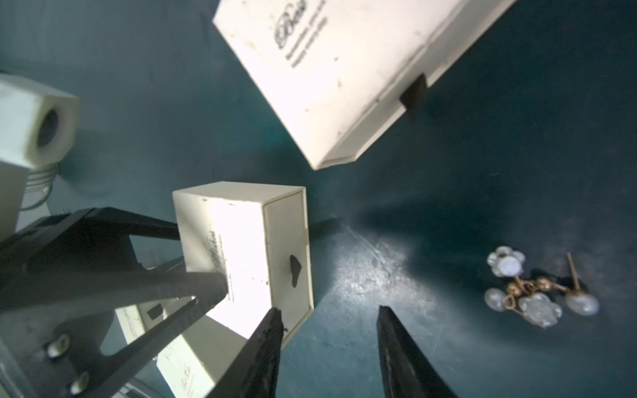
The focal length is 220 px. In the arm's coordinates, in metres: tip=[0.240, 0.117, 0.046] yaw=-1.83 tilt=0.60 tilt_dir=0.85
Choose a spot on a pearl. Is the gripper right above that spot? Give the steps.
Pearl: at (582, 301)
Spot straight below the gripper: (356, 279)
Error right in the picture ≈ 0.085 m
Error up in the picture ≈ 0.020 m (measured in the arm's xy plane; from this camera angle, the point appears below the landing spot)
Picture right, in the arm's axes = (cos(yaw), sin(yaw)) = (cos(-1.83), sin(-1.83)) = (-0.256, -0.967)
Picture up, in the arm's axes = (-sin(yaw), cos(yaw)) = (0.967, -0.256)
Move = error right × picture right + error up × picture up = 0.085 × (-0.256, -0.967) + 0.020 × (0.967, -0.256) = (-0.002, -0.087) m
New position = tip + move = (0.240, 0.117) + (-0.002, -0.087) = (0.238, 0.030) m
Length of the move = √((-0.002)² + (-0.087)²) = 0.087 m
Lined up (within 0.02 m)? 0.087 ≥ 0.02, so no
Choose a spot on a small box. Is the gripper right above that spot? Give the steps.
Small box: at (242, 223)
Spot straight below the gripper: (356, 279)
Error right in the picture ≈ -0.047 m
Error up in the picture ≈ 0.033 m
Picture right, in the arm's axes = (cos(yaw), sin(yaw)) = (cos(-1.83), sin(-1.83)) = (-0.256, -0.967)
Picture up, in the arm's axes = (-sin(yaw), cos(yaw)) = (0.967, -0.256)
Move = error right × picture right + error up × picture up = -0.047 × (-0.256, -0.967) + 0.033 × (0.967, -0.256) = (0.044, 0.037) m
New position = tip + move = (0.240, 0.117) + (0.044, 0.037) = (0.284, 0.154) m
Length of the move = √(0.044² + 0.037²) = 0.057 m
Lined up (within 0.02 m)? 0.057 ≥ 0.02, so no
